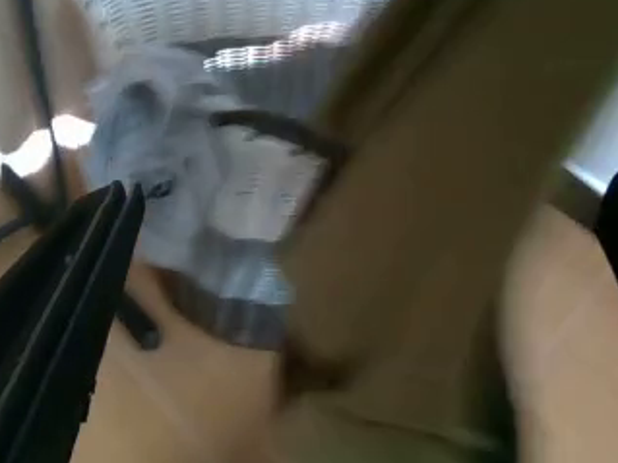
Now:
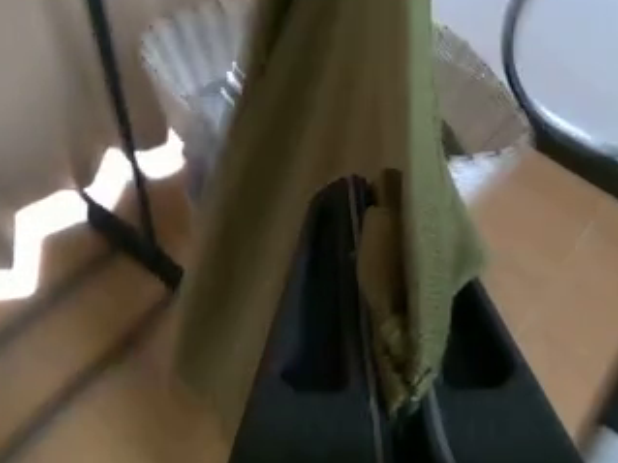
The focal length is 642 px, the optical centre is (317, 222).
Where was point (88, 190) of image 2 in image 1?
[6, 156]
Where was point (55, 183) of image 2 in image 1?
out of view
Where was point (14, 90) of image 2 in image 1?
out of view
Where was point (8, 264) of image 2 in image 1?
out of view
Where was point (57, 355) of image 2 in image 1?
out of view
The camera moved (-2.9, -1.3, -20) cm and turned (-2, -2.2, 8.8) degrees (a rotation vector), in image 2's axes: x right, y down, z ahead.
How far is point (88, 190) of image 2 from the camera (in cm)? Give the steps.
In image 1: (6, 156)
Lens distortion: small
With the camera's turn undone = (6, 156) rotated by (2, 2.2, -8.8) degrees = (27, 181)
Parallax in x = 27 - 88 = -61 px
Pixels from centre = 27 - 317 = -290 px
Depth = (focal length * move right - pixels from centre * move ahead) / parallax = (642 * (-2.9) - (-290) * (-20)) / (-61) = (-1861.8 - 5800) / (-61) = -7661.8 / (-61) = 125.6 cm
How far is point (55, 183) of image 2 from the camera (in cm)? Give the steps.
In image 1: out of view, so can't triangulate
Depth ~ 115.5 cm
